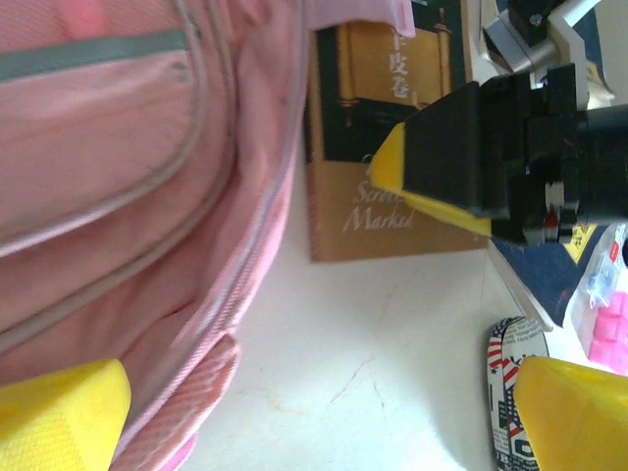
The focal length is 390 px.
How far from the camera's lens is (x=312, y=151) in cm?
23.7

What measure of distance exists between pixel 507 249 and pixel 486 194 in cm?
19.1

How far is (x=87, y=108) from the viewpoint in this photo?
0.444 feet

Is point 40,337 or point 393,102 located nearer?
point 40,337

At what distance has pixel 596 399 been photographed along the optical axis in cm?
6.8

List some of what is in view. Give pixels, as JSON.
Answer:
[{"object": "flag-printed pouch", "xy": [510, 383]}]

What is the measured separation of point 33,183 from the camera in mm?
126

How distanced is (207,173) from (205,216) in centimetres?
1.9

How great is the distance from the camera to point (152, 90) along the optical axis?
0.15 meters

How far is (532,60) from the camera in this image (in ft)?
0.64

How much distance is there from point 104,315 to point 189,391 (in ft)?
0.14

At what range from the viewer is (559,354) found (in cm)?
38.3

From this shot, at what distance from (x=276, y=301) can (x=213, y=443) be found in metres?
0.08

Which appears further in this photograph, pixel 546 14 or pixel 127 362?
pixel 546 14

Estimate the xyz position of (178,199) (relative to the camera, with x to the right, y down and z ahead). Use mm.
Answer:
(-55, -14, 156)

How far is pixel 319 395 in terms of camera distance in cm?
24.1

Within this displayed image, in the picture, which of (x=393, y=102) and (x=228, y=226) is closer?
(x=228, y=226)

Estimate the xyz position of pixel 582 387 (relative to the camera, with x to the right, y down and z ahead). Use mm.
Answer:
(51, 29, 73)
